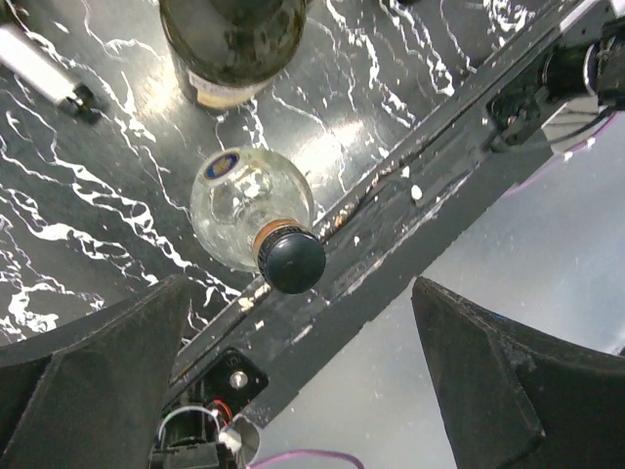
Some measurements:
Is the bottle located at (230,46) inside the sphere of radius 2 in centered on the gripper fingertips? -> No.
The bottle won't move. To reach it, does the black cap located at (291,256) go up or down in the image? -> Up.
